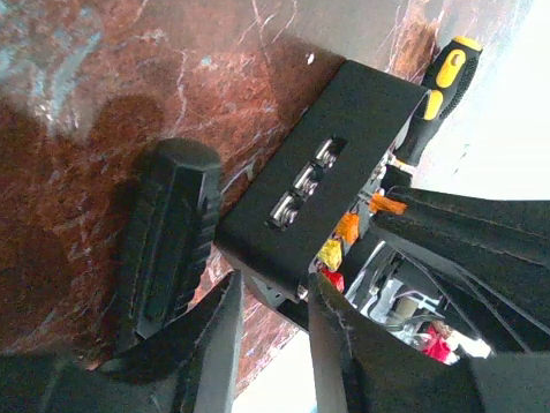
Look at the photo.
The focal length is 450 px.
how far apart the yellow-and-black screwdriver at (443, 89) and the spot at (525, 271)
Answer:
Best guess: 17.9 cm.
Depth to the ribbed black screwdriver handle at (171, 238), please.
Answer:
Somewhere near 9.7 cm.
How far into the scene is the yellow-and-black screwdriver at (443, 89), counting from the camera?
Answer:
About 27.1 cm from the camera.
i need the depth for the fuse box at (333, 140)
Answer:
15.3 cm, roughly.
